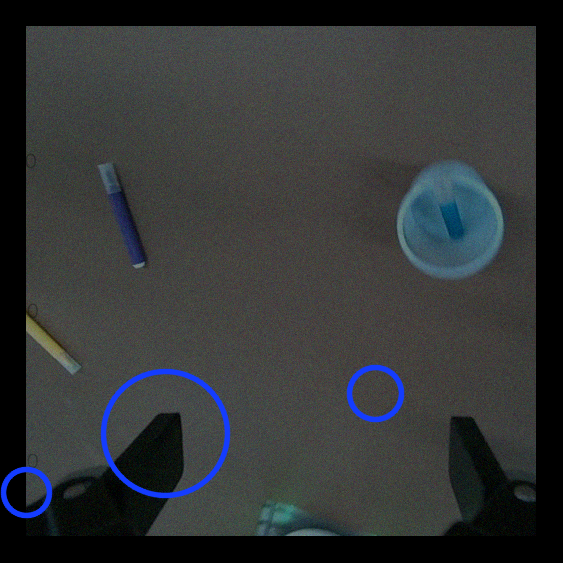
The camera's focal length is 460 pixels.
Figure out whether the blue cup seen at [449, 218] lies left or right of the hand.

right

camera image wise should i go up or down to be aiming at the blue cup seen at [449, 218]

up

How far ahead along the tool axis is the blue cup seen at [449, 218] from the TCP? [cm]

27.6

